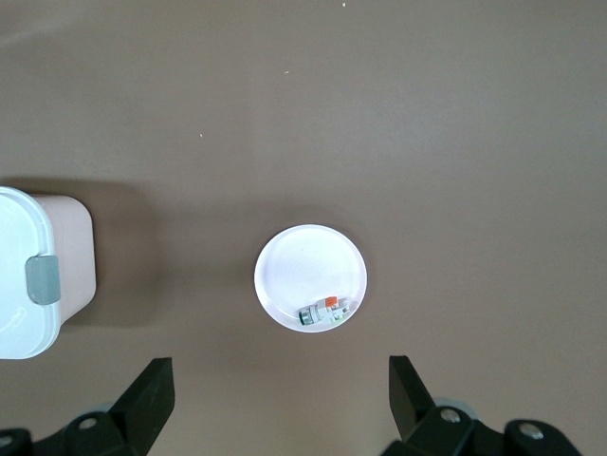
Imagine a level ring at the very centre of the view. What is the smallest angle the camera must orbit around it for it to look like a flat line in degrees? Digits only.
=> 80
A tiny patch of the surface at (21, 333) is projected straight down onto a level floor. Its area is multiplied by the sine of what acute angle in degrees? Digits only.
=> 89
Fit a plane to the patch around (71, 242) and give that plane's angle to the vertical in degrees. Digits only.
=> 12
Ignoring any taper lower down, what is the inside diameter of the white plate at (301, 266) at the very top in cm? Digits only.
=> 17
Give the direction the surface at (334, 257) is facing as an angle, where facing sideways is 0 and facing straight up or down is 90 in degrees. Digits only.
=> 88
